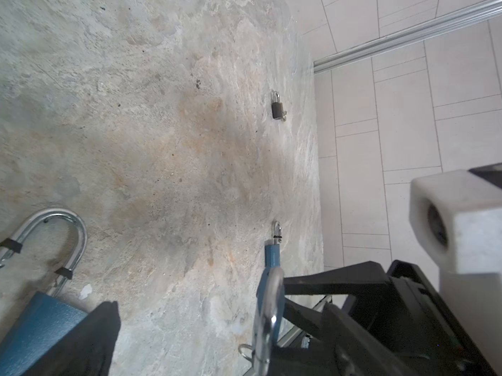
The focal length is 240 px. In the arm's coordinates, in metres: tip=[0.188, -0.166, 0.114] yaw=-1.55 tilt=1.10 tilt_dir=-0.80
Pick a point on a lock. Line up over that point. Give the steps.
Lock: pixel (48, 318)
Going straight down, the gripper lands at: (77, 281)
Offset right in the image ≈ -0.021 m
Offset up in the image ≈ -0.012 m
Image right, in the arm's axes = (cos(yaw), sin(yaw)) = (cos(-1.55), sin(-1.55)) = (0.021, -1.000)
Image up, in the arm's axes = (-sin(yaw), cos(yaw)) = (1.000, 0.021)
Move = offset right * image right + offset up * image up = -0.021 * (0.021, -1.000) + (-0.012) * (1.000, 0.021) = (-0.012, 0.021) m
New position = tip + move = (0.188, -0.166) + (-0.012, 0.021) = (0.176, -0.145) m
Length of the move = sqrt((-0.012)^2 + 0.021^2) = 0.024 m
Lined up already (within 0.02 m)? 0.024 >= 0.02, so no
